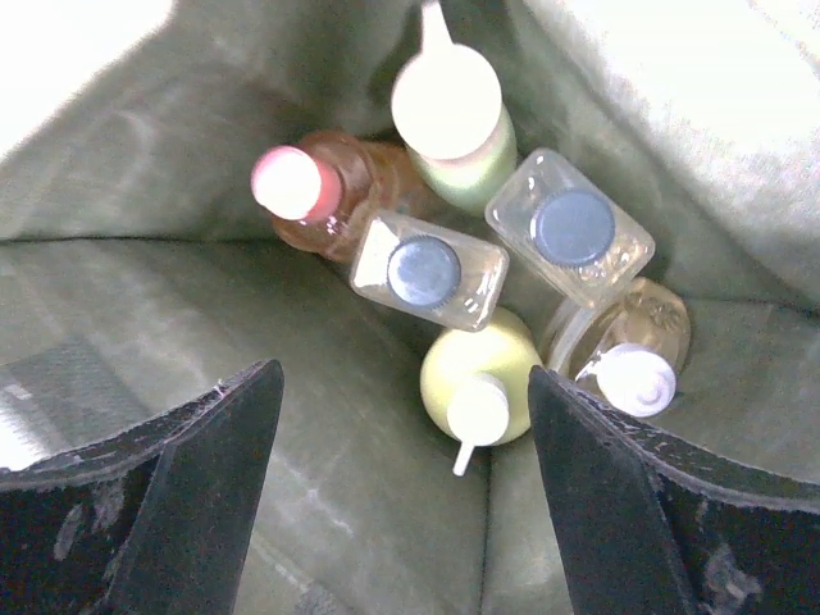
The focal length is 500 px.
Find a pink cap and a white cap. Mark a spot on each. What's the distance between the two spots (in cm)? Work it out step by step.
Pink cap: pixel (295, 185), depth ≈ 21.2 cm
White cap: pixel (479, 406), depth ≈ 24.7 cm
Offset in the image plane ≈ 13.0 cm
Depth offset = 24.7 − 21.2 = 3.5 cm
Distance = √(offset in the image plane² + depth offset²) = √(13.0² + 3.5²) = 13.5 cm
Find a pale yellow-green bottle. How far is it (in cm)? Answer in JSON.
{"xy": [474, 372], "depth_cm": 28.1}
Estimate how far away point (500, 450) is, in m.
0.327
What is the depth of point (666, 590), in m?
0.072
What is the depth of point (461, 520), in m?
0.254
